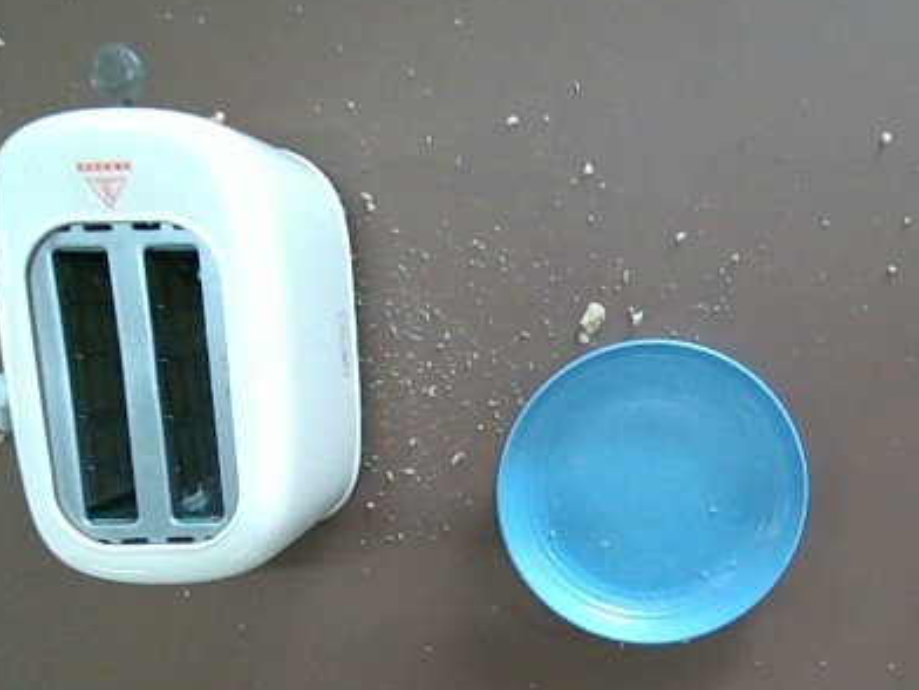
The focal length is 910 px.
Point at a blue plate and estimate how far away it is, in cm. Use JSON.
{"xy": [650, 479], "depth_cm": 59.5}
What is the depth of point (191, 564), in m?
0.435
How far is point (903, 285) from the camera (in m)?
0.579
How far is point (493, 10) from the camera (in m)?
0.539
